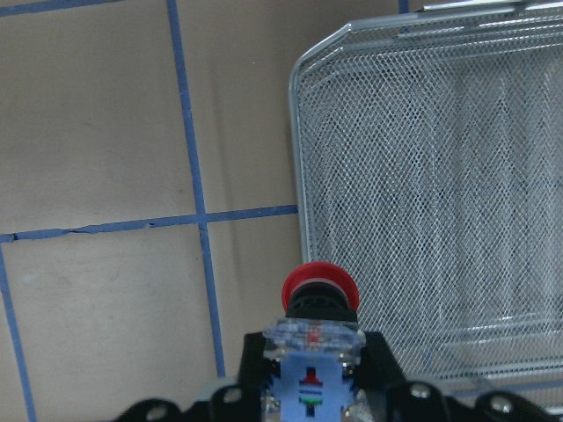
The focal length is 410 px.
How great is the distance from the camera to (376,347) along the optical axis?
0.14 m

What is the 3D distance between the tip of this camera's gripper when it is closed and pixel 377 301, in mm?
306

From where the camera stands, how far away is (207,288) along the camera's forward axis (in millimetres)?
465

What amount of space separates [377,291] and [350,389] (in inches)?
12.79

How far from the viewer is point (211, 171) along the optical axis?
44.4 centimetres

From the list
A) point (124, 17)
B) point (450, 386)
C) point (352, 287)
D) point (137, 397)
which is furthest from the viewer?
point (137, 397)

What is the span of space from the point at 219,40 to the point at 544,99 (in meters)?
0.34

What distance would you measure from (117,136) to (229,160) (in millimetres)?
123

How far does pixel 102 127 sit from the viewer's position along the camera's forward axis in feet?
1.44

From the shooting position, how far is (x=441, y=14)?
246mm

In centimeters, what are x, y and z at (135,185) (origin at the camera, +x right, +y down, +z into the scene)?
(-16.6, -2.6, 44.7)

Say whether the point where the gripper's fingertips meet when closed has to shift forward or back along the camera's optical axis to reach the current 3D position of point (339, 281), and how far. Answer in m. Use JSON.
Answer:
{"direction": "forward", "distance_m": 0.040}

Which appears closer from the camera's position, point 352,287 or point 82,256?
point 352,287

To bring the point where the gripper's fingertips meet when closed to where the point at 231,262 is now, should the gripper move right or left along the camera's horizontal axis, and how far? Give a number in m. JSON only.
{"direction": "left", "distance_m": 0.073}

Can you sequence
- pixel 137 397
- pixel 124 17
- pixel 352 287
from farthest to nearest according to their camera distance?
pixel 137 397, pixel 124 17, pixel 352 287

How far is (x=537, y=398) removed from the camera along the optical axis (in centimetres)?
47.2

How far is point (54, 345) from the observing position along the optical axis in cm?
48.0

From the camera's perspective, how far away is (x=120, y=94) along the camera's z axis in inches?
17.01

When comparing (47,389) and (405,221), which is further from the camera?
(47,389)

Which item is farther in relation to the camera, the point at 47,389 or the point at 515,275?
the point at 47,389

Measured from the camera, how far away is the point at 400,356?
45.5 centimetres

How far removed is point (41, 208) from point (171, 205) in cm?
14.7

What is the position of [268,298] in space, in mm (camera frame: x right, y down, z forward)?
(-21, 103, 466)

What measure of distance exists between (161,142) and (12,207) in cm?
18.6

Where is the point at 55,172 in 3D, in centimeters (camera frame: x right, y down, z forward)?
(-25.4, -3.9, 44.7)

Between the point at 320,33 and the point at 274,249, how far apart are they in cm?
23.4

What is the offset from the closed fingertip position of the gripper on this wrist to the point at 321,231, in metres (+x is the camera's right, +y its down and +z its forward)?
(0.027, -0.035, 0.279)
